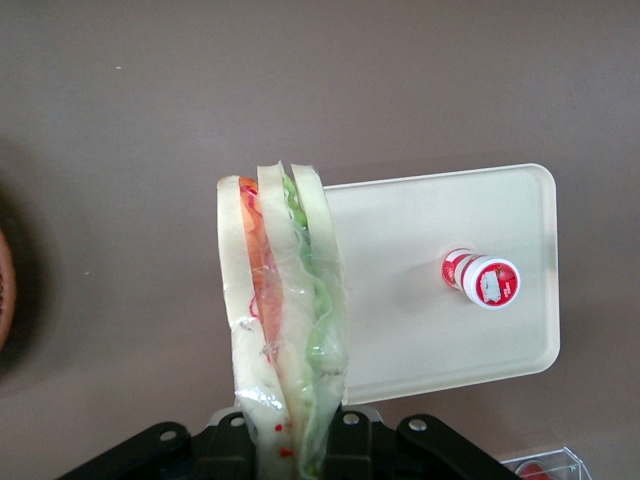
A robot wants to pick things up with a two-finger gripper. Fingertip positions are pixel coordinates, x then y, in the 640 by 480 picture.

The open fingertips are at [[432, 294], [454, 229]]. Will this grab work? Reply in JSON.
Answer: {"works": false, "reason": "misses"}

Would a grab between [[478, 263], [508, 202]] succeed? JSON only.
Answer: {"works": false, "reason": "finger_hits_object"}

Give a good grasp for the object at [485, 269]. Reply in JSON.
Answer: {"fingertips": [[467, 308], [495, 247]]}

